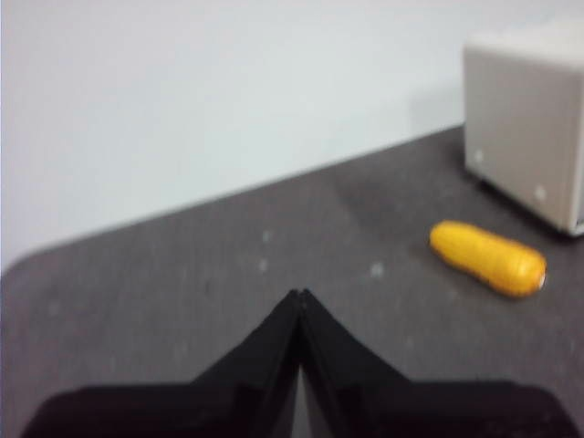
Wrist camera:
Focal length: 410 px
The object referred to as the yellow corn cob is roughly 12.7 cm long.
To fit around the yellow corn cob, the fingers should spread 4.8 cm.
